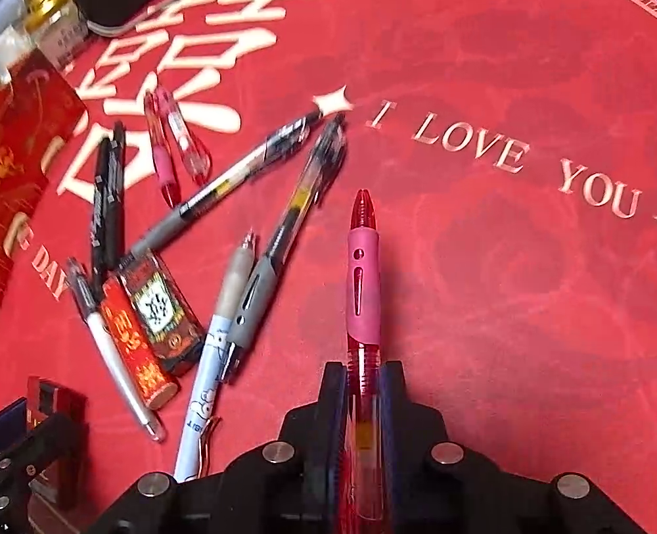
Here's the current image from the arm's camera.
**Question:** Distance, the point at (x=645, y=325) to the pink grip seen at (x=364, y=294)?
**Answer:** 11.3cm

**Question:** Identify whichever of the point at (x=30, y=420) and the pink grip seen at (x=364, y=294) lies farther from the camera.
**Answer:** the point at (x=30, y=420)

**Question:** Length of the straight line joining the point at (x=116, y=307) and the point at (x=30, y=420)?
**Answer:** 8.6cm

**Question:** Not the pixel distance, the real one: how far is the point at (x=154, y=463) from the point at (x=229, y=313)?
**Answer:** 8.0cm

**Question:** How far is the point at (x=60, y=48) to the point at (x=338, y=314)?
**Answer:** 53.7cm

